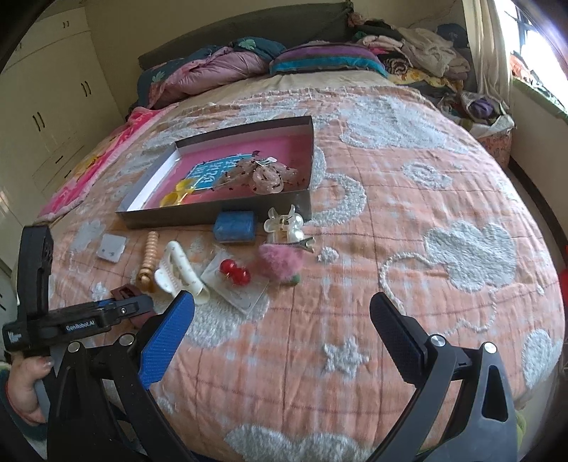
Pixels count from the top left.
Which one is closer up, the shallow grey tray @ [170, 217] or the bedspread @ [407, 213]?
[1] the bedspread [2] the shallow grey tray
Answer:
1
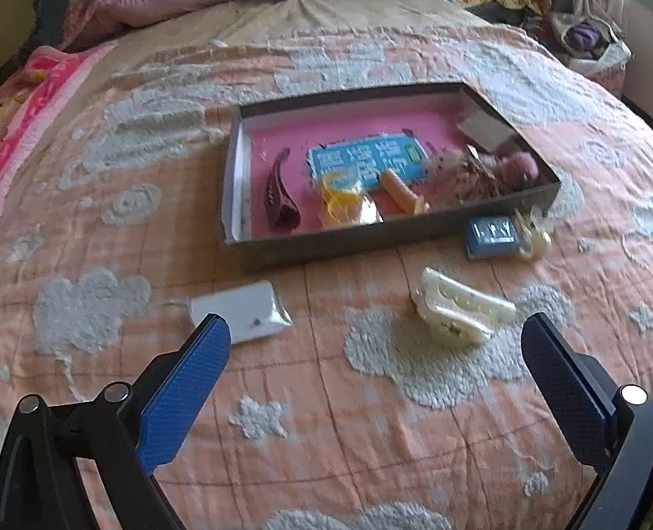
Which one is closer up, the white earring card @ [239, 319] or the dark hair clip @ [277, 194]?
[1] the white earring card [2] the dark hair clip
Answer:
1
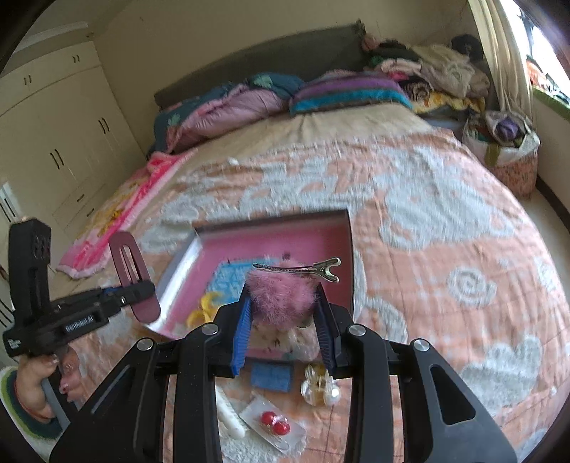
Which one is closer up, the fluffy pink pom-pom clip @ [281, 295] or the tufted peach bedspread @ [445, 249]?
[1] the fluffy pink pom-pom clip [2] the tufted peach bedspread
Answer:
1
